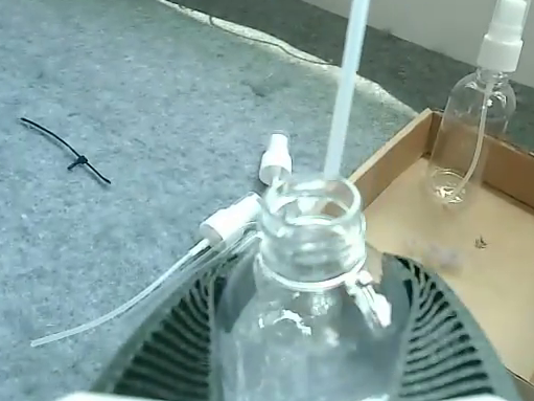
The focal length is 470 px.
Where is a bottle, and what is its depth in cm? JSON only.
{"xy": [480, 109], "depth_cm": 28.6}
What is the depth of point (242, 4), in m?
0.541
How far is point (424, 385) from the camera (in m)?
0.084
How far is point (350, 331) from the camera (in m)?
0.098
